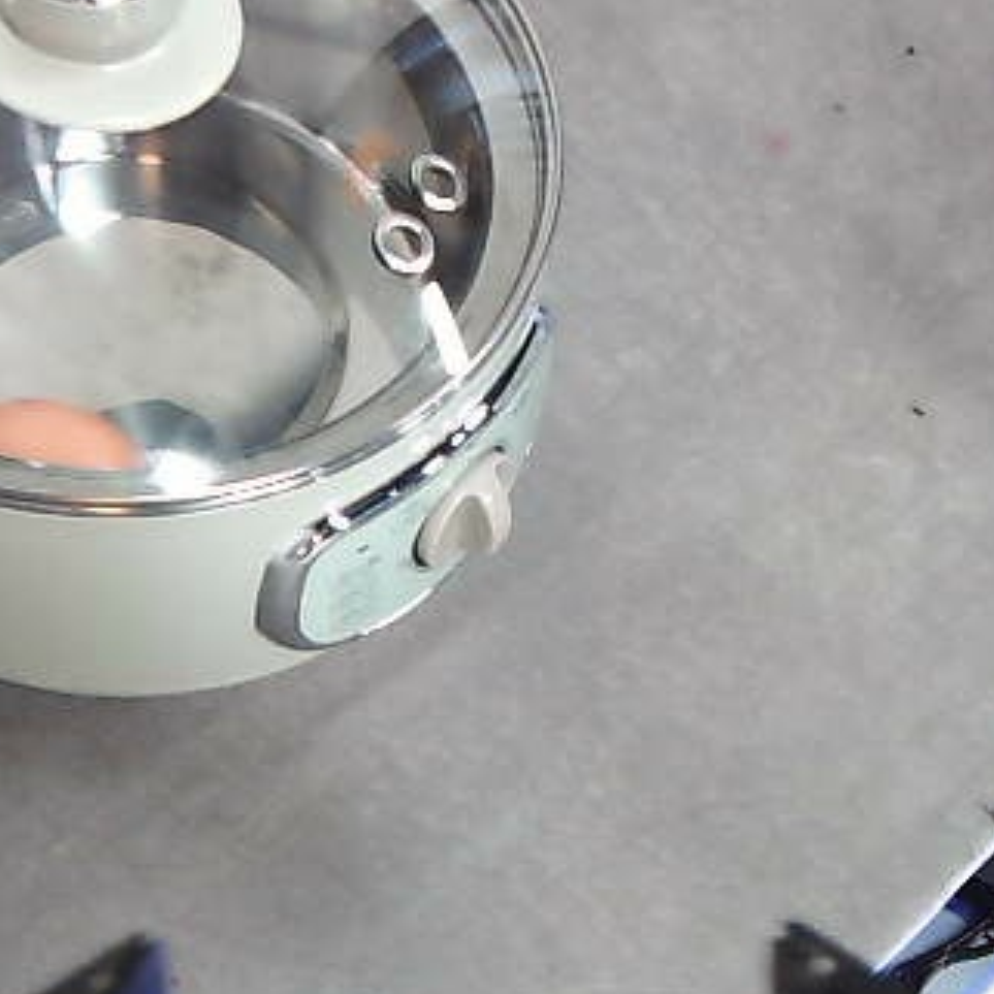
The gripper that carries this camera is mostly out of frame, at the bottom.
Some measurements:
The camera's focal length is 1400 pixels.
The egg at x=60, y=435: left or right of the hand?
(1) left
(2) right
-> 1
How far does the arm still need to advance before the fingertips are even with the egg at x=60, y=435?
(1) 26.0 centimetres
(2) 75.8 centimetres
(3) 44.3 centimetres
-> 1
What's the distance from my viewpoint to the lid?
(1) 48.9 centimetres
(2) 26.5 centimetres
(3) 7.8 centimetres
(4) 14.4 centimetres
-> 1
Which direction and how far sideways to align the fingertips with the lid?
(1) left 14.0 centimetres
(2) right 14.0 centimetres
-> 1
